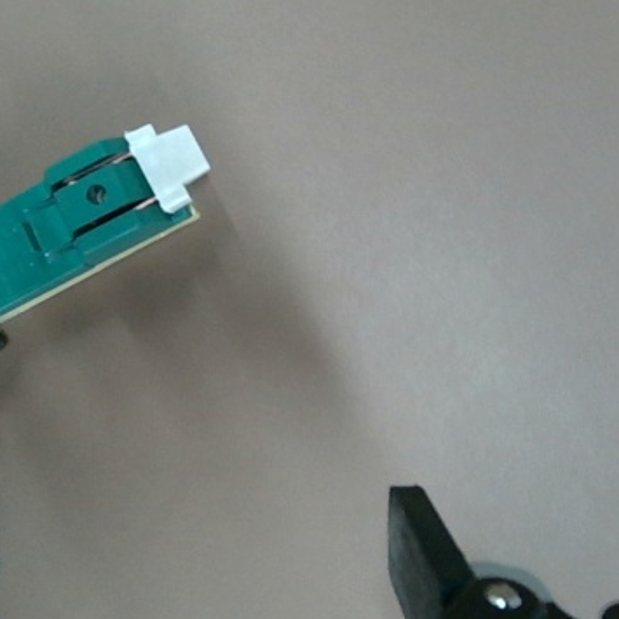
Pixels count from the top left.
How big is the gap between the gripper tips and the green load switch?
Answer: 153 millimetres
